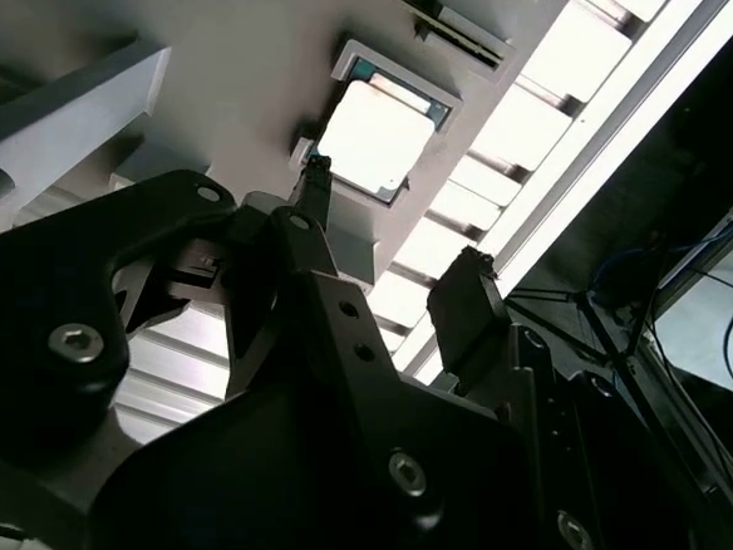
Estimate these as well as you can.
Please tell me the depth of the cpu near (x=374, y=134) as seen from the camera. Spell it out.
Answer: twenty-two centimetres
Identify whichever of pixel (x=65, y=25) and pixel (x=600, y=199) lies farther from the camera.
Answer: pixel (x=600, y=199)
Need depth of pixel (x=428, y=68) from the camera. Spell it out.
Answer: twenty-two centimetres
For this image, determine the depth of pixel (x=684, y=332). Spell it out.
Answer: one hundred twenty-six centimetres
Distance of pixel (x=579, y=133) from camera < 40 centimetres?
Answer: yes
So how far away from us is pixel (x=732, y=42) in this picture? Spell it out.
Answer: one hundred one centimetres
